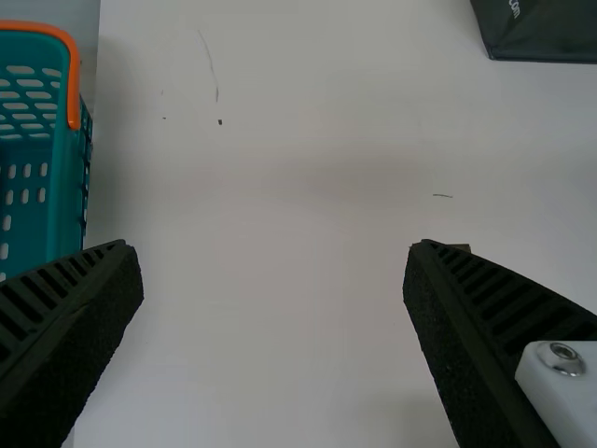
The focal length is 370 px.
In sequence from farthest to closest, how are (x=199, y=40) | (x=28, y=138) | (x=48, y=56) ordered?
(x=28, y=138), (x=199, y=40), (x=48, y=56)

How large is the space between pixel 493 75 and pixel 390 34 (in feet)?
0.479

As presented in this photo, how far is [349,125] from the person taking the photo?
41.3 cm

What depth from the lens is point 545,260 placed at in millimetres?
397

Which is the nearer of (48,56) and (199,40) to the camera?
(48,56)

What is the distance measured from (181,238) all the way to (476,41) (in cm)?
45.6

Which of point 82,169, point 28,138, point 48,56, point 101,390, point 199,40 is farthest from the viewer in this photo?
point 28,138

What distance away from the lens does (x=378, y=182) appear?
0.397 meters

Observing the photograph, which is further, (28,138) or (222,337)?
(28,138)

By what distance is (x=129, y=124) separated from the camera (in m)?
0.374

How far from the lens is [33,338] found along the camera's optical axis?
7.1 centimetres

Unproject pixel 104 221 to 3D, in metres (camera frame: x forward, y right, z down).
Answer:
(0.341, -0.183, 0.003)

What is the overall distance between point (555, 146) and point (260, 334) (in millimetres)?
423

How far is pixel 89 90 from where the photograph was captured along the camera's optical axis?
15.25 inches

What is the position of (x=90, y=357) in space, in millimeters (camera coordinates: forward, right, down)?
(81, -47, 31)

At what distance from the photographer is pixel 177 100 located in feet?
1.281

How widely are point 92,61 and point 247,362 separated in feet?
1.210

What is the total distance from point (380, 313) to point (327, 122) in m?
0.213

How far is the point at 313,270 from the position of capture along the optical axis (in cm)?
35.6

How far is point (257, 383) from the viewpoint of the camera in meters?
0.318

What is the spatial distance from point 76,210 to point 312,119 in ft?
0.826

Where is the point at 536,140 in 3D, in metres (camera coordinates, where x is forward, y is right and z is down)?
(0.448, 0.296, -0.097)
